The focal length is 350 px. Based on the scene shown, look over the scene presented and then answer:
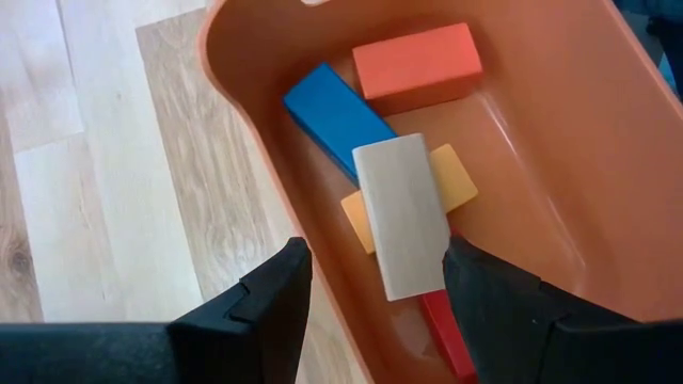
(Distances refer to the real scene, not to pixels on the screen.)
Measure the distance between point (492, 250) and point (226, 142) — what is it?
0.532 ft

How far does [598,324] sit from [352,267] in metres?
0.136

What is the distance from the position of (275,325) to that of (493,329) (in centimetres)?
4.8

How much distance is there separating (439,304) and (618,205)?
0.294ft

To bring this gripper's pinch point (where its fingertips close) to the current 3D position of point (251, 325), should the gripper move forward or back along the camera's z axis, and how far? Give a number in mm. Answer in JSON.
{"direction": "back", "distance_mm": 52}

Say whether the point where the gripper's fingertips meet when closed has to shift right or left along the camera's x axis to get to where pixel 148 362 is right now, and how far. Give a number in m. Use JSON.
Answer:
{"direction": "left", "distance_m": 0.031}

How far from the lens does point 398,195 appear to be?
134 millimetres

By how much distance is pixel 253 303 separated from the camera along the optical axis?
6.5 cm

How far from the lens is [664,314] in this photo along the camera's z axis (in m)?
0.138

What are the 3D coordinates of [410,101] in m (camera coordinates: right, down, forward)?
(0.035, -0.050, 0.186)

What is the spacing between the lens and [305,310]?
93 millimetres

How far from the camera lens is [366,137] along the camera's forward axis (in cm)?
16.7

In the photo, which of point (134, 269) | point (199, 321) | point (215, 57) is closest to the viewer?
point (199, 321)

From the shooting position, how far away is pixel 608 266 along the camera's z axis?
0.546 feet

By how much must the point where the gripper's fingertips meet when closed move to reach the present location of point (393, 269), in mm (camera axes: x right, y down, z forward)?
(8, 9, 20)

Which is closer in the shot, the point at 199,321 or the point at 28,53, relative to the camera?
the point at 199,321

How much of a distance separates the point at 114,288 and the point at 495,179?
0.726 ft

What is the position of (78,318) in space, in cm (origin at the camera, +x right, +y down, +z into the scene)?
(-14.8, 6.8, 18.9)

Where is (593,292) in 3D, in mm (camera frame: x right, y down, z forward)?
(128, 50, 175)

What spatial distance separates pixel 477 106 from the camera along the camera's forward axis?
0.197 meters

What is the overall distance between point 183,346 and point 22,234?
231mm

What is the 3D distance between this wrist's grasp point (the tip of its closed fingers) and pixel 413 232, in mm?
27

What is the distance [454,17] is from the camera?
18.0 centimetres

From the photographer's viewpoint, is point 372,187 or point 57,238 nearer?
point 372,187

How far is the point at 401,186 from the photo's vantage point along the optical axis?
0.134 m

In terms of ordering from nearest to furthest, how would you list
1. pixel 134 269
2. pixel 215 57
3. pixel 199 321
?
pixel 199 321, pixel 215 57, pixel 134 269
